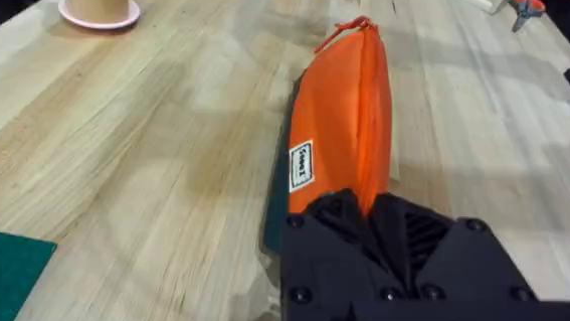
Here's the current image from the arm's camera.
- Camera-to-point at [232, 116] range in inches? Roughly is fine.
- 13 in
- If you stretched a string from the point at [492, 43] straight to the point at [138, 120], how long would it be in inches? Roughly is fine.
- 22 in
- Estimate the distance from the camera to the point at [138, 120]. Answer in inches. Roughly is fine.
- 12 in
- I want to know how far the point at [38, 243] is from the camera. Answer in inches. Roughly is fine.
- 8 in
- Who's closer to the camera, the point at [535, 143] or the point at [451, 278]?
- The point at [451, 278]
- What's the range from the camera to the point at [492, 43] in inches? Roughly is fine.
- 24 in
